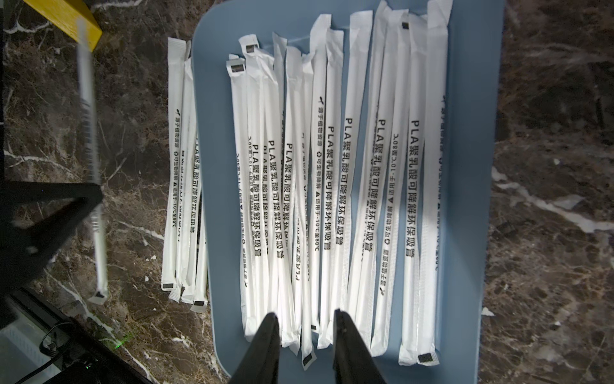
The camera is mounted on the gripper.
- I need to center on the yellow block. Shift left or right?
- left
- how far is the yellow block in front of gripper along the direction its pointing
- 21.5 centimetres
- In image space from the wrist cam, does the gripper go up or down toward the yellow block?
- up
